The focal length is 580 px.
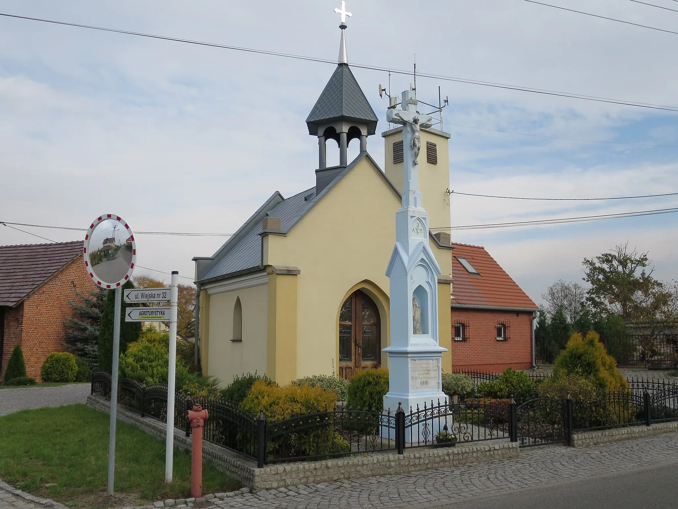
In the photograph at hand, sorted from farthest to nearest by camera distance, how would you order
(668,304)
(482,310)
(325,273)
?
(668,304) > (482,310) > (325,273)

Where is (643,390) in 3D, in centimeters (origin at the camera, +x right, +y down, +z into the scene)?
(707, 316, 1343)

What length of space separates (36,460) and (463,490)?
654cm

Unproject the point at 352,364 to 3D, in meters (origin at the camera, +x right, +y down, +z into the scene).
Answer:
(0.36, 3.06, 16.08)

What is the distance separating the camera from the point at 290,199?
20.2m

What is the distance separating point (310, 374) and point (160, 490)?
749 centimetres

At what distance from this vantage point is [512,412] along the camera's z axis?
32.6 ft

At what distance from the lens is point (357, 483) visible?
26.3ft

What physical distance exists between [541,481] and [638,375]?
19.1 m

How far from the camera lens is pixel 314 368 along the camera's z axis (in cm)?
1494

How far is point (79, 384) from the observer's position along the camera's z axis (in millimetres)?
21734

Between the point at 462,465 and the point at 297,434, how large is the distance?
2.81 meters

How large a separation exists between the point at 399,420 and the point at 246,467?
2451 mm

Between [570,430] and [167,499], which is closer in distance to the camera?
[167,499]

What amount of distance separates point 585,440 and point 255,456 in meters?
6.30

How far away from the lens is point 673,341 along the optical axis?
26.8 meters

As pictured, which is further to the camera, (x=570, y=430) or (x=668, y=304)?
(x=668, y=304)

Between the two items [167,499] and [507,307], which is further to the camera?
[507,307]

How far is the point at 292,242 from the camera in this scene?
49.5ft

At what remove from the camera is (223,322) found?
18.0 m

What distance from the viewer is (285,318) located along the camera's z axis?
47.4 ft

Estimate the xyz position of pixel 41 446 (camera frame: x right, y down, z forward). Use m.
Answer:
(-5.09, 3.28, 9.89)

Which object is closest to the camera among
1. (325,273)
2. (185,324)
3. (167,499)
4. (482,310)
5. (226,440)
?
(167,499)
